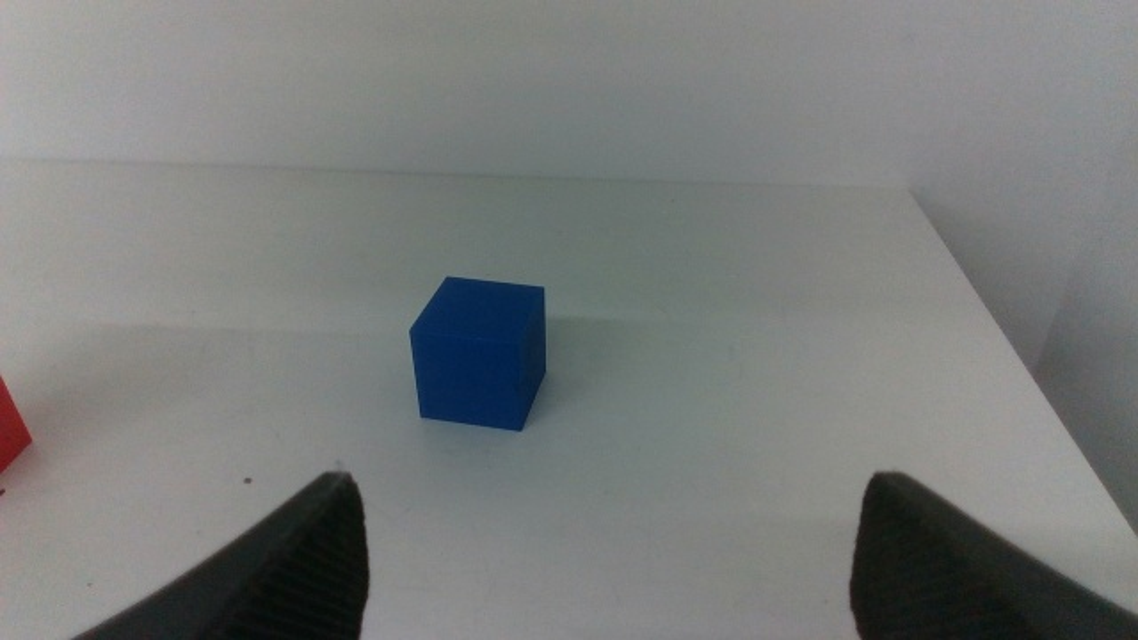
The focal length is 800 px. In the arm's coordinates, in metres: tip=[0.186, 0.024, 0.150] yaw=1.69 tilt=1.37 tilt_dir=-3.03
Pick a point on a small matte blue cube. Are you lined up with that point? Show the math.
Small matte blue cube: at (475, 352)
Spot straight below the gripper: below the image
Gap right in the image ≈ -0.046 m
Gap up in the image ≈ 0.211 m
Image right, in the arm's axes = (cos(yaw), sin(yaw)) = (cos(1.69), sin(1.69)) = (-0.119, 0.993)
Image up, in the arm's axes = (-sin(yaw), cos(yaw)) = (-0.993, -0.119)
Move = gap right * image right + gap up * image up = -0.046 * (-0.119, 0.993) + 0.211 * (-0.993, -0.119) = (-0.204, -0.071) m
New position = tip + move = (0.186, 0.024) + (-0.204, -0.071) = (-0.018, -0.047) m
Distance to move = sqrt((-0.204)^2 + (-0.071)^2) = 0.216 m
Lined up (within 0.02 m)? 0.216 >= 0.02, so no
